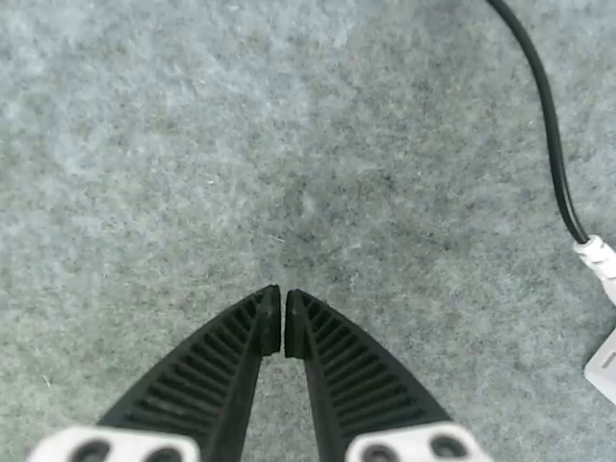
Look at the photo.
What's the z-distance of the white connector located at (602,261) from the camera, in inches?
5.4 inches
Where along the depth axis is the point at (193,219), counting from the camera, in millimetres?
144 millimetres
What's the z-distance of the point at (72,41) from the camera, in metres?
0.140 metres
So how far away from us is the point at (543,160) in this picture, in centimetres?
15.1 centimetres
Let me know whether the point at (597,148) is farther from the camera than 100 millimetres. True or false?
true
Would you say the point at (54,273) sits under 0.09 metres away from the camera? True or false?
false
